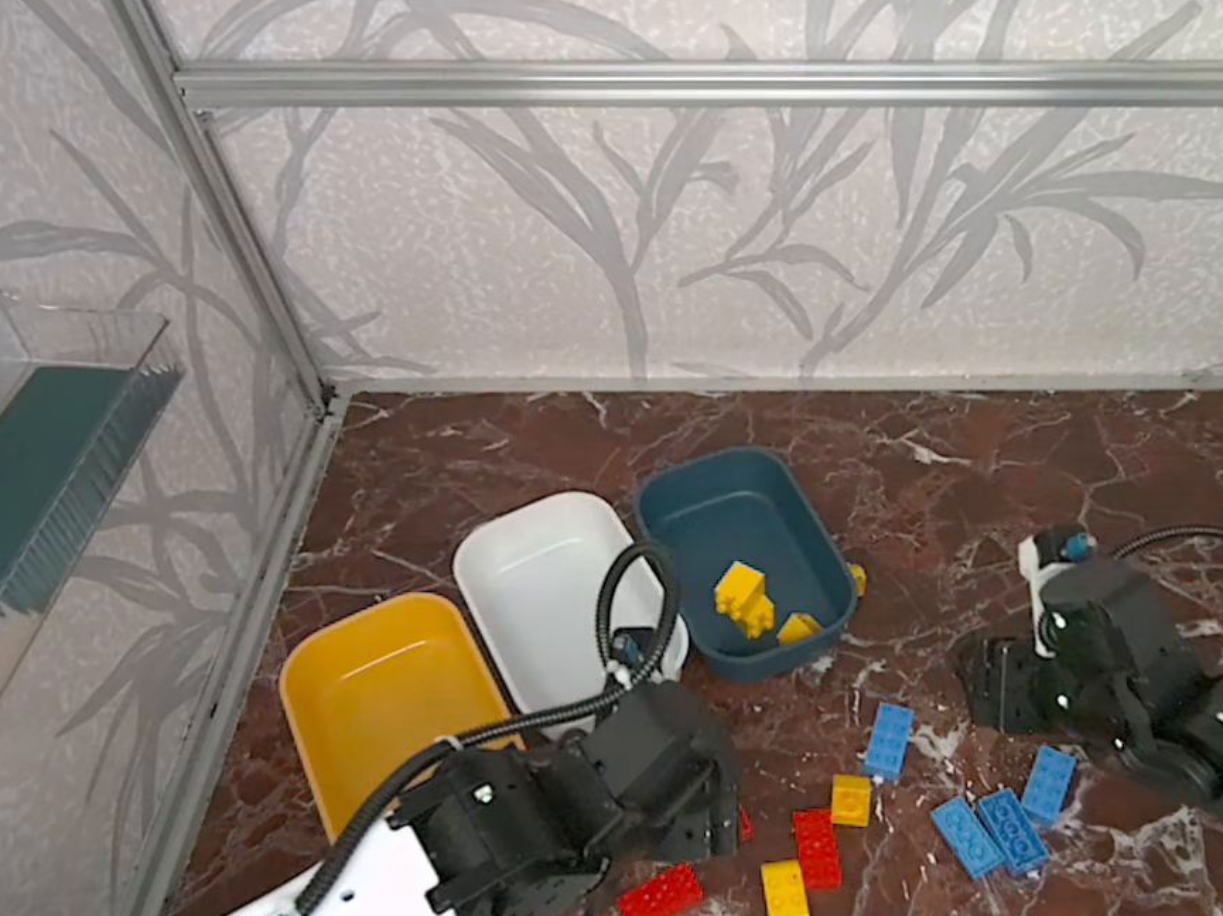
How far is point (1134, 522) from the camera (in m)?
1.109
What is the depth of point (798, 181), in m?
1.068
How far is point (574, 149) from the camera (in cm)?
103.6
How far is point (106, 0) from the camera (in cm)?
87.3
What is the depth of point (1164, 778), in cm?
58.0
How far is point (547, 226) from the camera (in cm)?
110.7
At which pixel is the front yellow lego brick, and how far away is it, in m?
(785, 889), 0.843 m
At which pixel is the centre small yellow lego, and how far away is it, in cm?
(850, 806), 89.4 cm
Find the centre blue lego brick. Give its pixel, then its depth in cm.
(891, 741), 93.5 cm
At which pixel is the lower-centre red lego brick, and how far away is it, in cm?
(820, 847), 86.3 cm
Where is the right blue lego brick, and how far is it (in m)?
(1046, 790), 0.903 m
